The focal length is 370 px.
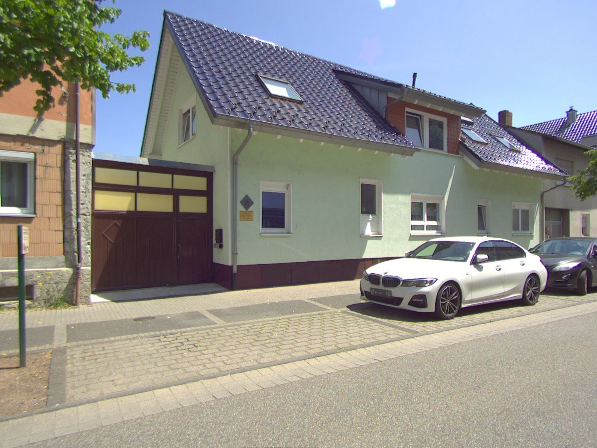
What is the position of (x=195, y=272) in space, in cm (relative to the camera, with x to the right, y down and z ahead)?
(-282, 128, 991)

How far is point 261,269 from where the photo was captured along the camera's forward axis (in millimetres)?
9919

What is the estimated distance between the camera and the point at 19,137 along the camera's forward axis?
6.87 metres

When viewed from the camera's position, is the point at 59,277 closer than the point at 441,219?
Yes

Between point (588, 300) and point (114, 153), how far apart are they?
11423 millimetres

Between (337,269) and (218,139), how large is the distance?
5.13 m

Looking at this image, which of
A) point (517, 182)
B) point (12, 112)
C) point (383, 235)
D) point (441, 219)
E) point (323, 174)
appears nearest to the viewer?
point (12, 112)

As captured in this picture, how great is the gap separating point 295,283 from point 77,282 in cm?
527

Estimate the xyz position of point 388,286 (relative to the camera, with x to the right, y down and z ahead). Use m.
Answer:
(1.65, 1.10, 6.84)

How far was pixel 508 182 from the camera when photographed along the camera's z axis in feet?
56.5

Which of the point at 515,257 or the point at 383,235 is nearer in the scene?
the point at 515,257

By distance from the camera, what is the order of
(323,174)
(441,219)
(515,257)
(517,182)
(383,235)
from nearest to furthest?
(515,257) < (323,174) < (383,235) < (441,219) < (517,182)

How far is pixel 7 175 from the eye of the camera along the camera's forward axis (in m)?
7.10

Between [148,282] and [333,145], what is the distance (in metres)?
6.56

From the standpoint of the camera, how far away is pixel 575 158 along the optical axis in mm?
21537

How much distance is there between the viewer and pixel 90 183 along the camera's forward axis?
329 inches

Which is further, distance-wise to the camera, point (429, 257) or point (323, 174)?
point (323, 174)

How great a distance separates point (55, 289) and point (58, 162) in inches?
97.8

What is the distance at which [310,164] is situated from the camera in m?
10.9

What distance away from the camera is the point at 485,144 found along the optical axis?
16.2m

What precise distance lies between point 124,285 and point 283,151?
17.6 ft

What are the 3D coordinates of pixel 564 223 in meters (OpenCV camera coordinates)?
(14.43, -0.03, 20.86)

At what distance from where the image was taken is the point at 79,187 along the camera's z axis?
7452 mm
